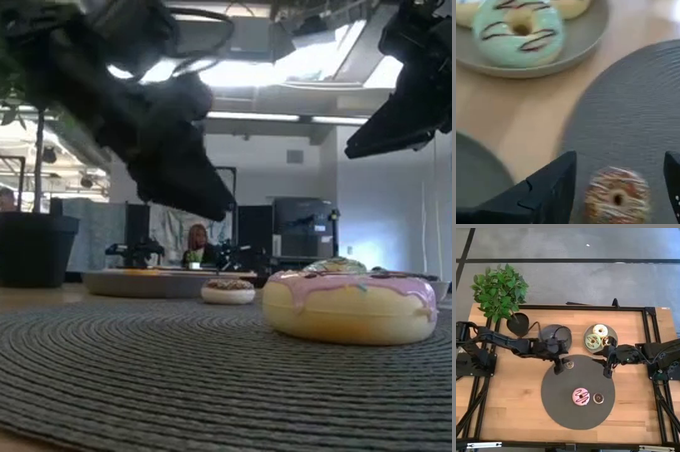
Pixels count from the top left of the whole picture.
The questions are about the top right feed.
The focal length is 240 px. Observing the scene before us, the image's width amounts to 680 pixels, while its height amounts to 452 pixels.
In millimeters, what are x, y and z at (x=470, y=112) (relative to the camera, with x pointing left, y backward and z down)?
(84, -220, 1)

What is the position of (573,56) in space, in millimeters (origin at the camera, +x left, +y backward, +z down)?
(-6, -227, -52)

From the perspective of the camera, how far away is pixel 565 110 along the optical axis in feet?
0.721

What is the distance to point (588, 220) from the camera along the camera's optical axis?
0.167 meters

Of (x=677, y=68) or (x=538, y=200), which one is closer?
(x=538, y=200)

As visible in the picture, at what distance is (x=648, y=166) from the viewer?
7.42 inches

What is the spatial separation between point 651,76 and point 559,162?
18.4cm

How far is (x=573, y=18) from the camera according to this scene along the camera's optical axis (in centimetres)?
28.4

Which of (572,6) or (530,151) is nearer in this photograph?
(530,151)

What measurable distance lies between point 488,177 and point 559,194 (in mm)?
122

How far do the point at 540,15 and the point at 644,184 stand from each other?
178mm

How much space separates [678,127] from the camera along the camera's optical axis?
20.8 cm

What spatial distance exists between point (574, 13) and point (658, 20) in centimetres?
10.7

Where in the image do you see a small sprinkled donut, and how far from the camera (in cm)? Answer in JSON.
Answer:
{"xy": [616, 200], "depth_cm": 16.2}

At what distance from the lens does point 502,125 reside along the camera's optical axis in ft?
0.697

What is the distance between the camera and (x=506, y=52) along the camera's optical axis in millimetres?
218

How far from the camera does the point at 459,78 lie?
0.240 meters

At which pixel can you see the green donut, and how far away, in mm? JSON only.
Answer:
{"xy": [520, 34], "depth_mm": 239}

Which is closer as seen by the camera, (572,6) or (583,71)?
(583,71)
